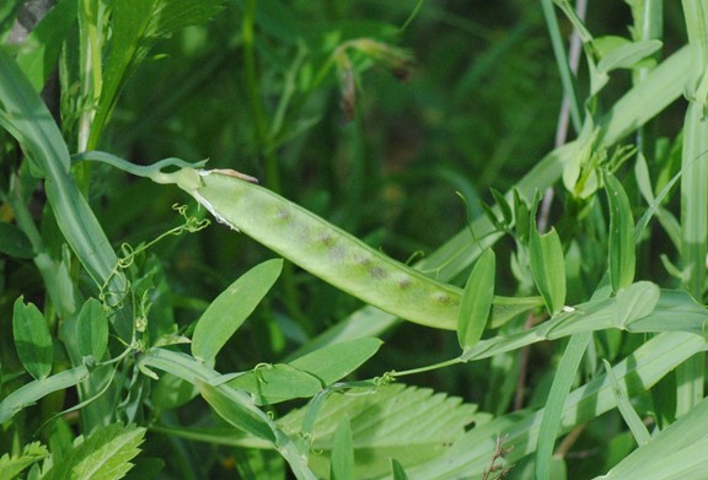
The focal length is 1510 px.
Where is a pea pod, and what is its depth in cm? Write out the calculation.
Pixel: (330, 249)
Edges: (177, 176), (509, 316)
Size in pixels = √((509 - 177)² + (316 - 176)²) = 360 px
True size ≈ 6.8 cm
Depth = focal length · true size / size in pixels = 1510 · 6.8 / 360 = 28.5 cm
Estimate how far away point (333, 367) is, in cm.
28.4
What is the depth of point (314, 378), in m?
0.282
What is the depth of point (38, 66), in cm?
30.6
